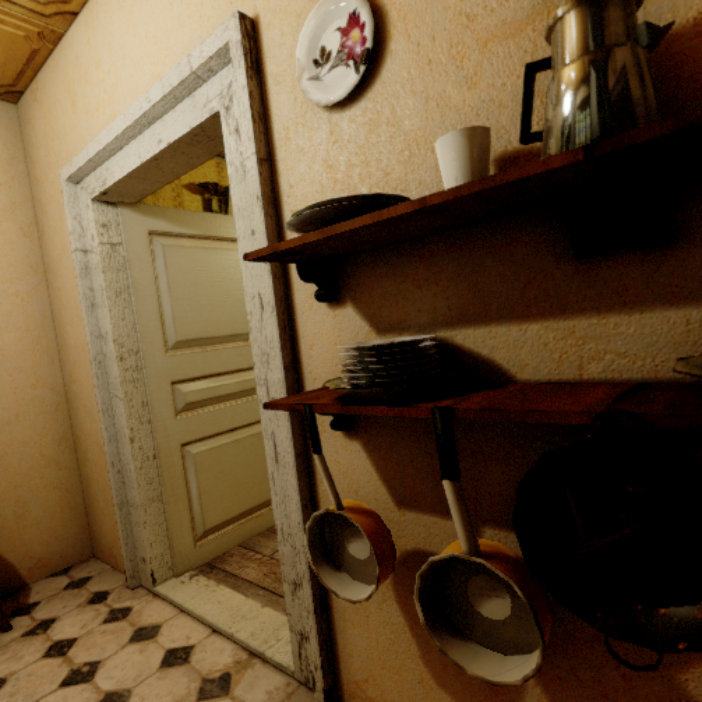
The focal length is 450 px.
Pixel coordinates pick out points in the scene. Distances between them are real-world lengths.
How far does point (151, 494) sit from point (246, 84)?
2041 mm

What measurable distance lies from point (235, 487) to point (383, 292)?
202 cm

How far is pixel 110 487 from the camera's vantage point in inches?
94.2

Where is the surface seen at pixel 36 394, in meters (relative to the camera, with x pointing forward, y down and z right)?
(2.67, 0.27, -1.96)

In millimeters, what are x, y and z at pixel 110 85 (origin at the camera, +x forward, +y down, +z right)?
(1991, -1185, -1080)

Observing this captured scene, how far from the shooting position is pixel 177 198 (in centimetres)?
354

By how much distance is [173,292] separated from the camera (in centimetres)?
253

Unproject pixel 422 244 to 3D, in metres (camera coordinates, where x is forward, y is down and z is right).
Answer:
(1.16, -0.27, 0.18)

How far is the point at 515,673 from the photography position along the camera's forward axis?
2.95 ft

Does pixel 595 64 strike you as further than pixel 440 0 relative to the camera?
No

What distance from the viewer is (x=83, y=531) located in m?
2.82

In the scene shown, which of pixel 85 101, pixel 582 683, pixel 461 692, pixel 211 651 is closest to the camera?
pixel 582 683

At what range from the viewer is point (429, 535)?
1.24 metres

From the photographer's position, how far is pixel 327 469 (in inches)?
43.1

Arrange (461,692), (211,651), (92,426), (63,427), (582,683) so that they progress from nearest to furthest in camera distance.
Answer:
(582,683)
(461,692)
(211,651)
(92,426)
(63,427)

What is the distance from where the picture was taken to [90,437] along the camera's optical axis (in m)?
2.64

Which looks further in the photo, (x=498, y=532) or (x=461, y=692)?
(x=461, y=692)

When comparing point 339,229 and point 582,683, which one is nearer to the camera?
point 339,229

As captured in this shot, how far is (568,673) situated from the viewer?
41.3 inches

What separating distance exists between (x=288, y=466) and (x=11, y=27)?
247 centimetres

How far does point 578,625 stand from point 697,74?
3.67 feet

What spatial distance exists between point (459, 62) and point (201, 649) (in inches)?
90.9

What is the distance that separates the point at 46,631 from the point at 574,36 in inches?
117
